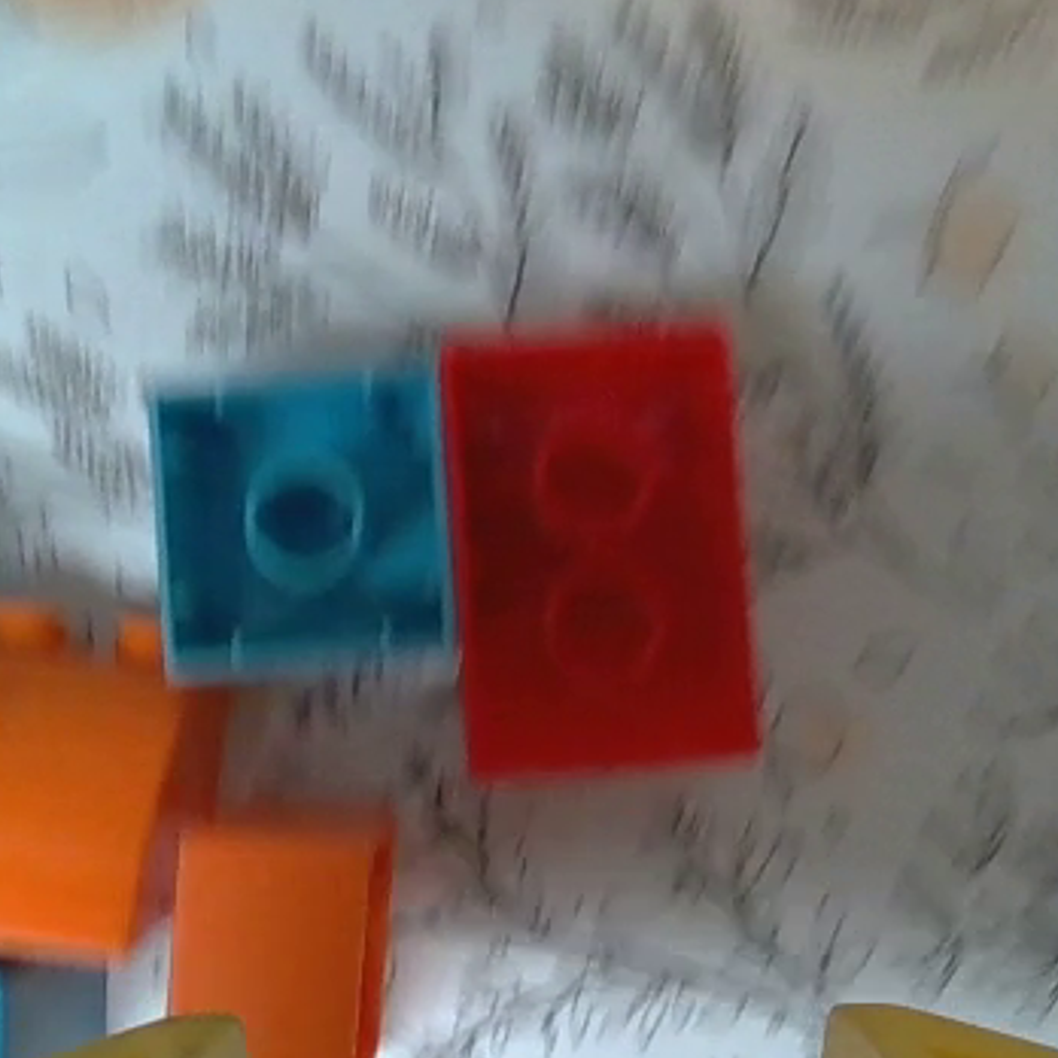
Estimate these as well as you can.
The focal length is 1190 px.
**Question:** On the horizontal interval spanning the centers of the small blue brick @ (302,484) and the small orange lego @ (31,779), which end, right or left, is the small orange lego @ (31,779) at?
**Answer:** left

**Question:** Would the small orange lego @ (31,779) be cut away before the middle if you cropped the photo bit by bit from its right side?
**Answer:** no

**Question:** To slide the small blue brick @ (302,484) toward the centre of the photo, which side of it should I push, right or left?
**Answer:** left

